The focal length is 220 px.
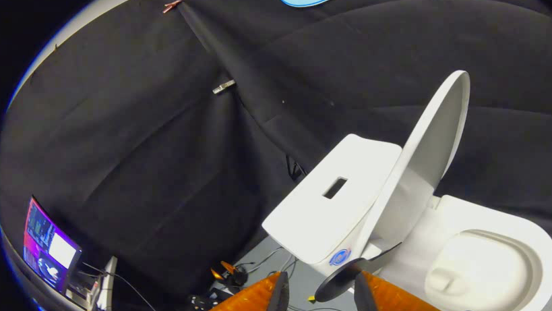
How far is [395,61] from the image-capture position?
0.498 meters

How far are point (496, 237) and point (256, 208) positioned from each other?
3.930 ft

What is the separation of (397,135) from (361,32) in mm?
425

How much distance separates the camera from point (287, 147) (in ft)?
3.742

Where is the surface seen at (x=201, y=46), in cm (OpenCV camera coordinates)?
(-39.3, -62.3, 92.0)

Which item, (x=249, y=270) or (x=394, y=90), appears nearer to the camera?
(x=394, y=90)

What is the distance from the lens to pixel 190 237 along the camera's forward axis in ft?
3.345

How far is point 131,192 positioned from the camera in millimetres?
829

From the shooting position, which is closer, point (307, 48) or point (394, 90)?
point (394, 90)

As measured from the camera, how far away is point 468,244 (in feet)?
0.921

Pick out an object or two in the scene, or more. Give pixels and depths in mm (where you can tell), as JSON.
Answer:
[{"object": "lit screen", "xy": [48, 247]}, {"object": "white toilet", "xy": [530, 287]}, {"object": "white stand", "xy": [105, 304]}, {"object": "dark flat handle", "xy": [354, 270]}, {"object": "bowl", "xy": [476, 270], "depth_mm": 226}]

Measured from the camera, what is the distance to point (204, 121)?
1.012m

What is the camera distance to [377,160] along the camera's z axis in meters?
0.484

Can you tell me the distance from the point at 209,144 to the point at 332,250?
84.5cm

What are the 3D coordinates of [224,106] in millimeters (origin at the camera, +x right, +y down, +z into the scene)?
(-261, -278, 1055)

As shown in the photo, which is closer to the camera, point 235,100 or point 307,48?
point 307,48

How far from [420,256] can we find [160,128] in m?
1.060

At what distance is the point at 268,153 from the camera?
1221 mm
